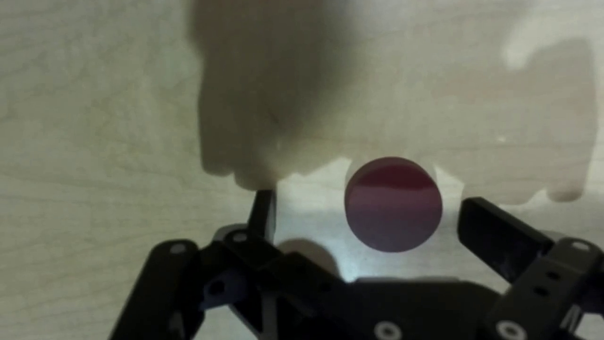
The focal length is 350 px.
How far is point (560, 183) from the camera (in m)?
0.147
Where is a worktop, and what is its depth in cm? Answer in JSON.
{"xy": [94, 118], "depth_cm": 15.4}
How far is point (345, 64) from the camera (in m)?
0.141
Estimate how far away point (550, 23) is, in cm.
13.2
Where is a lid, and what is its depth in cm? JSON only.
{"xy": [394, 205], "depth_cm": 13.6}
